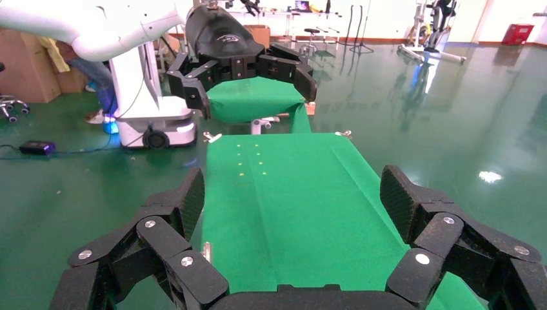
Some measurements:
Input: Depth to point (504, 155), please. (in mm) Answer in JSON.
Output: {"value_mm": 2008}
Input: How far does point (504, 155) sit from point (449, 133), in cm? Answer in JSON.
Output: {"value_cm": 39.5}
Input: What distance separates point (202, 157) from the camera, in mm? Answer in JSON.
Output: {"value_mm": 1802}
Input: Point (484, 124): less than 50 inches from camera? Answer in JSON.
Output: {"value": false}
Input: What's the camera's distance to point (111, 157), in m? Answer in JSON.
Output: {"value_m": 1.790}
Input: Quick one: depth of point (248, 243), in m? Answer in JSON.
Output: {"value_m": 0.657}
